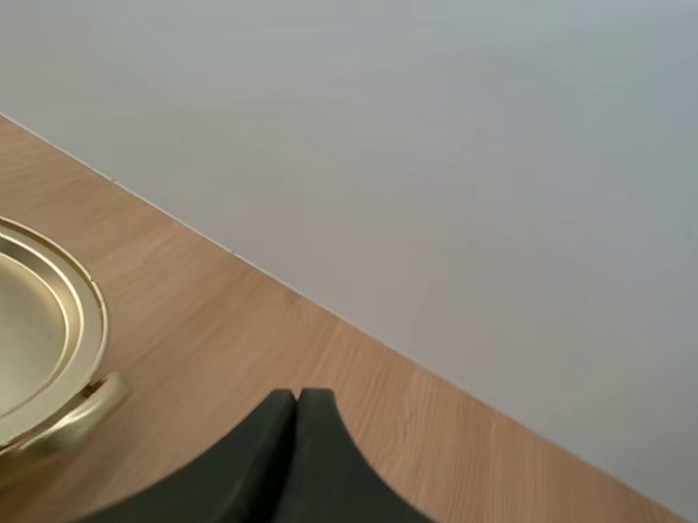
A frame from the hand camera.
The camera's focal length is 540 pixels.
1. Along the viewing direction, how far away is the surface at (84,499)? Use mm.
Approx. 273mm.
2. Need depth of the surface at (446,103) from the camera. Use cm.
Approx. 41.3cm.
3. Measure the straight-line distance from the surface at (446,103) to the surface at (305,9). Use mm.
Approx. 131mm.
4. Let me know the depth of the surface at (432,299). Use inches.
Approx. 19.1in.
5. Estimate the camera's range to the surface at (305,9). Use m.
Approx. 0.417m.
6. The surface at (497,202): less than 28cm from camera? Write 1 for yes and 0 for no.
0
